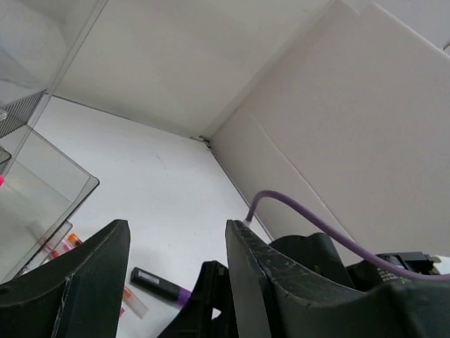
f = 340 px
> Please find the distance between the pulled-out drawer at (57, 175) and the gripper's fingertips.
Roughly 28.4 cm
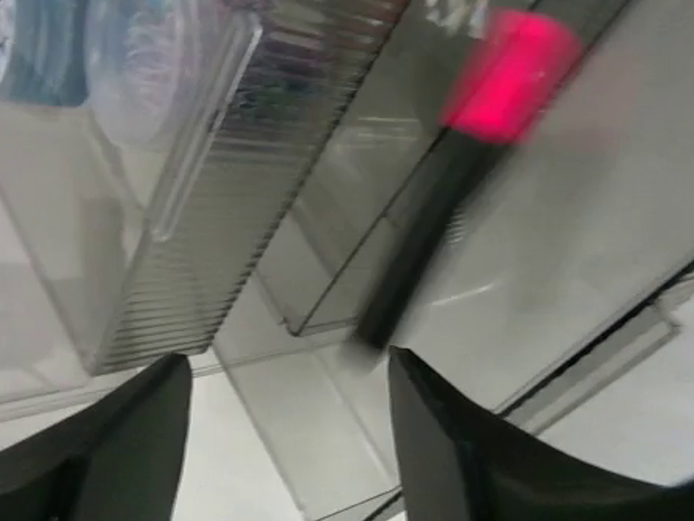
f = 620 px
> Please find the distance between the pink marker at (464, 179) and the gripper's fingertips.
Roughly 8.7 cm
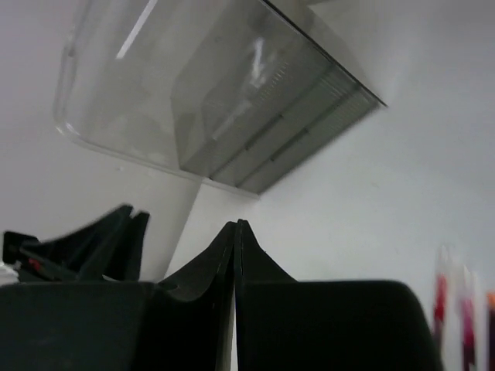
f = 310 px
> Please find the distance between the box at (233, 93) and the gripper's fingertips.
Roughly 22.4 cm
